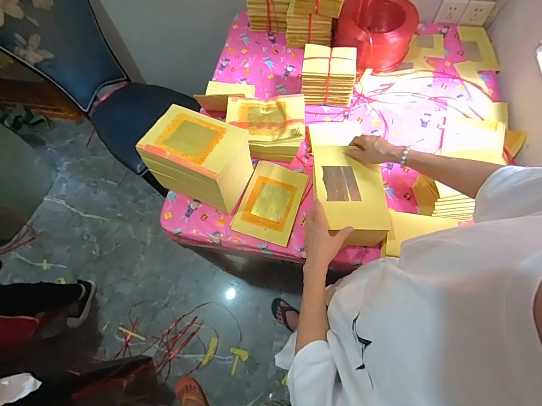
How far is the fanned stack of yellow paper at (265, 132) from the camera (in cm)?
82.8
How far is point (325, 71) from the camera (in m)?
0.82
